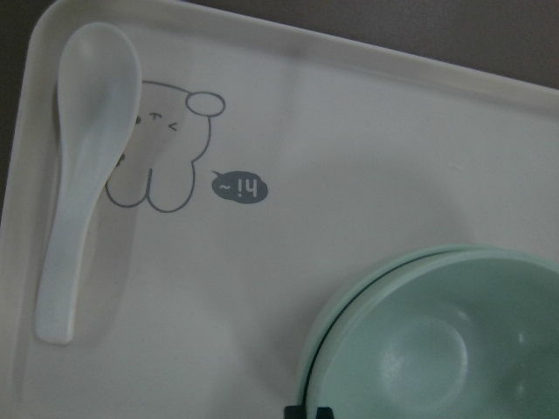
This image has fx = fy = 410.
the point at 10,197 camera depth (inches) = 7
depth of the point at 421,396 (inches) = 8
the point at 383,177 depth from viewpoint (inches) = 9
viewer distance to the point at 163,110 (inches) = 8
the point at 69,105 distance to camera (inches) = 7
